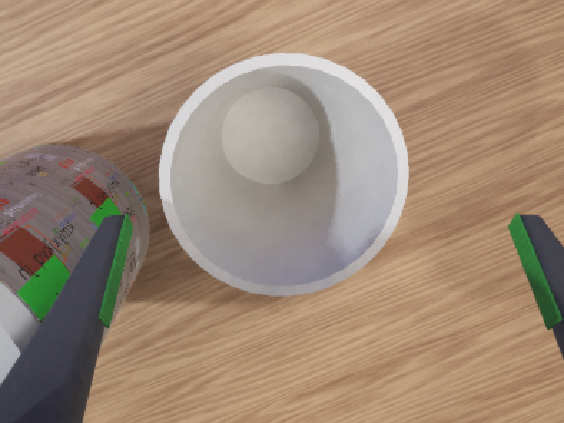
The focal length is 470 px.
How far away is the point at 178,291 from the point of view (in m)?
0.221

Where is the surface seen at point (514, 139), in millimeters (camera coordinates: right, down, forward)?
(104, -32, 211)

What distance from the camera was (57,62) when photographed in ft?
0.606

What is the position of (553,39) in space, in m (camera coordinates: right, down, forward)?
(0.116, -0.074, 0.198)

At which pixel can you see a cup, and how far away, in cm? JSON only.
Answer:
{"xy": [284, 174], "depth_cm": 20.3}

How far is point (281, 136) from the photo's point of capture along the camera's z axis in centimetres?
19.8

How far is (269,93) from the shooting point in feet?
0.629

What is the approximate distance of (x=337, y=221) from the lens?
0.157 metres

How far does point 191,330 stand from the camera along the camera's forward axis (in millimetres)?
228

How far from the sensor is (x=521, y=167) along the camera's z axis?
21.5cm

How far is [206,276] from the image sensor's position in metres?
0.220
